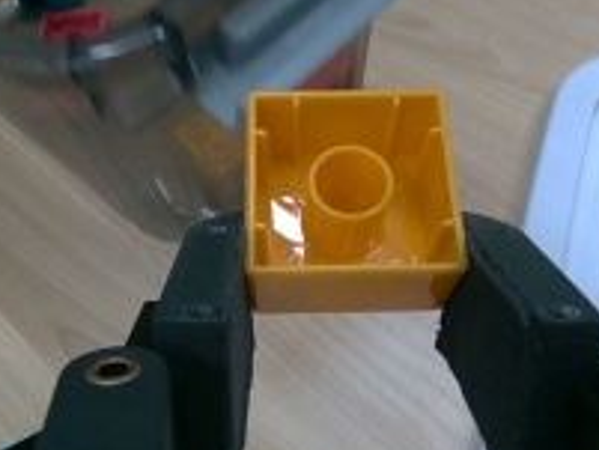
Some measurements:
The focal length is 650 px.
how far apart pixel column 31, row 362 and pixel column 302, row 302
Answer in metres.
They're about 0.188 m apart.
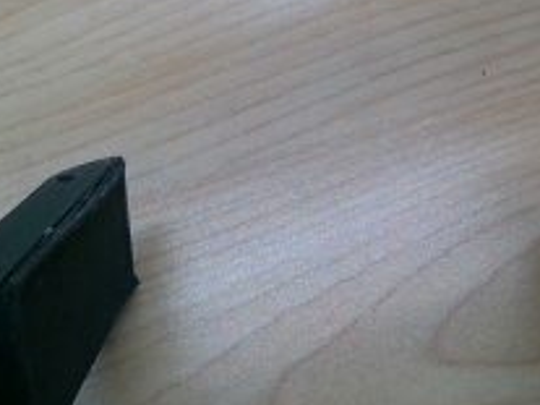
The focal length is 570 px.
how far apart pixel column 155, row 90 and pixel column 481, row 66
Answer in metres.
They're about 0.072 m apart.
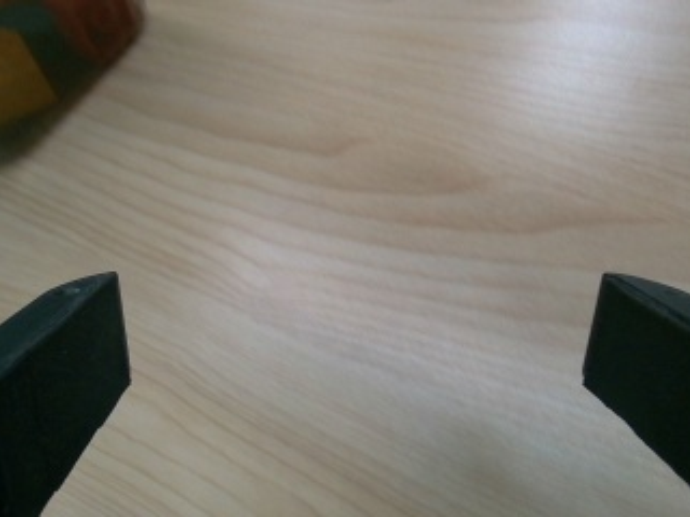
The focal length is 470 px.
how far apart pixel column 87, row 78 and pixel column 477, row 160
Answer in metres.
They're about 0.180 m apart.
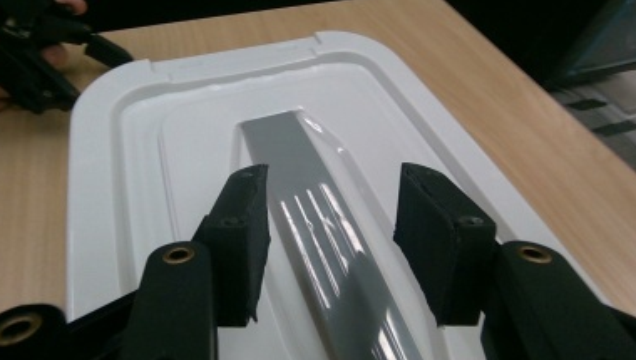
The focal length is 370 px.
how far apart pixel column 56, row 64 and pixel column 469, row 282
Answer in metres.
They're about 0.380 m apart.
